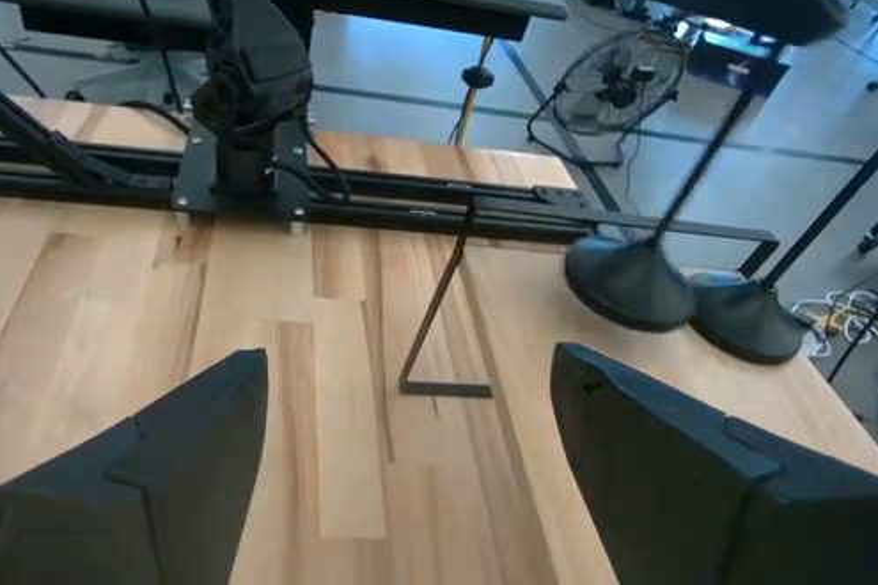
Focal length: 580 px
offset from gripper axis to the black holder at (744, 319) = Right 20 cm and down 8 cm
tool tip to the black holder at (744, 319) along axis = 19 cm
